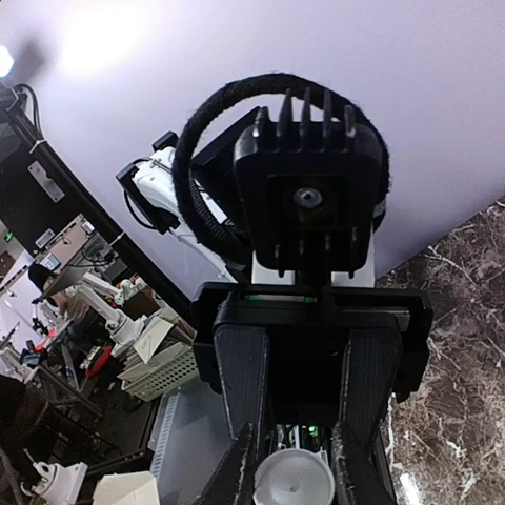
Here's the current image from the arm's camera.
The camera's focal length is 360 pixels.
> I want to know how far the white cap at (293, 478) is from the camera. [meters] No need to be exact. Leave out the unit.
0.07
